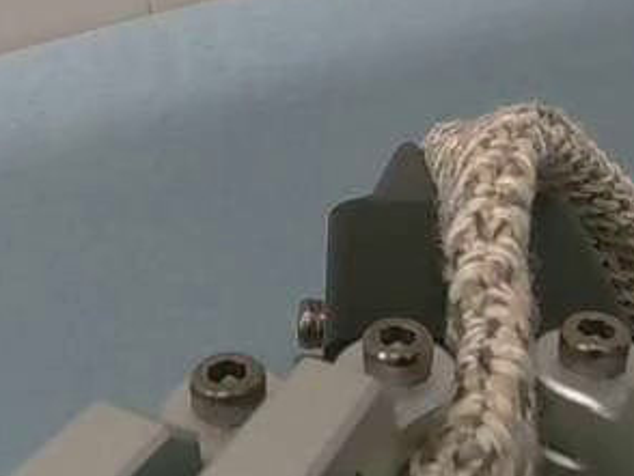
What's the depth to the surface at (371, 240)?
6.2 inches
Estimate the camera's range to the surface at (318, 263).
18.5 inches
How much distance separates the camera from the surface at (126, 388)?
18.4 inches
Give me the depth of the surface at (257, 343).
18.9 inches
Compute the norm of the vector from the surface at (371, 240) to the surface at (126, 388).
13.3 inches
